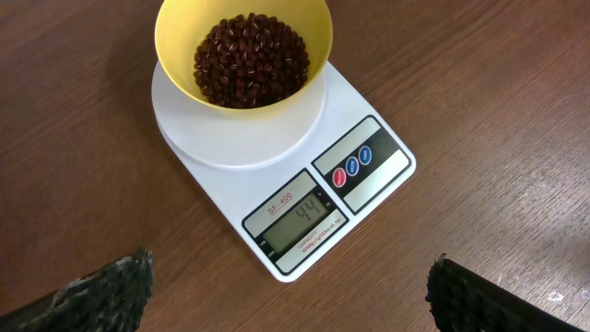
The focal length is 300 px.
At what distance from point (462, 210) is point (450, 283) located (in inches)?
7.81

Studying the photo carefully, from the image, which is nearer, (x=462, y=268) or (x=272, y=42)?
(x=462, y=268)

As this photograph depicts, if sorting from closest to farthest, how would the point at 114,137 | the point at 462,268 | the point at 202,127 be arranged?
the point at 462,268 → the point at 202,127 → the point at 114,137

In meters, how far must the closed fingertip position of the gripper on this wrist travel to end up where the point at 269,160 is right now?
0.145

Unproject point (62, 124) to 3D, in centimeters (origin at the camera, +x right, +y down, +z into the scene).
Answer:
(-21.5, -3.9, 27.3)

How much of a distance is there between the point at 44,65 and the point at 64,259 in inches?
7.36

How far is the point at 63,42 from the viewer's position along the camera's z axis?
292 millimetres

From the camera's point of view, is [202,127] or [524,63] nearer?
[202,127]

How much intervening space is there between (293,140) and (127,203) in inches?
6.07

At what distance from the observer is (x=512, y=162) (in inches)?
10.62

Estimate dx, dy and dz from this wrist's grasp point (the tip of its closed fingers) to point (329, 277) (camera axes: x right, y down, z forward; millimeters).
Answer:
(29, 57, 151)

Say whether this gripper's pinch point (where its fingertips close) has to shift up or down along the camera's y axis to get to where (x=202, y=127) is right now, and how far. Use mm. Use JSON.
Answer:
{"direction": "up", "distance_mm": 64}

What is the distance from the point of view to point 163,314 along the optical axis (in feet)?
0.781

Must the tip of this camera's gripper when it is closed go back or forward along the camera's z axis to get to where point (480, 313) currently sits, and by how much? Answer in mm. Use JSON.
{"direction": "back", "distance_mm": 21}

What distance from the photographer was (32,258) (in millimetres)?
246

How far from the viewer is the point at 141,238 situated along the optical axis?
25.1 cm

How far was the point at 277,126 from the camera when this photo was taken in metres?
0.236

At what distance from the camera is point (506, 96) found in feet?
0.932

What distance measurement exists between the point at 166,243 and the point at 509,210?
29.7 cm

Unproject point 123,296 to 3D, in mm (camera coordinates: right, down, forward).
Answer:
(-46, 35, 79)

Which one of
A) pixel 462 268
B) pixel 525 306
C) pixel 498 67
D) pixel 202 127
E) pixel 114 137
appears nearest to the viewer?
pixel 525 306

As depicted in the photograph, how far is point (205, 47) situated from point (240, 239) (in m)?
0.159

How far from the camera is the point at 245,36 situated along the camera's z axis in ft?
0.772

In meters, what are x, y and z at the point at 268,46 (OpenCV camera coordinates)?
(-0.021, -0.094, 0.234)

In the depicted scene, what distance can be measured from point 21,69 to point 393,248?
0.383m

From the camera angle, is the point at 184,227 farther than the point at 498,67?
No

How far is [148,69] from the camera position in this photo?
28.6 centimetres
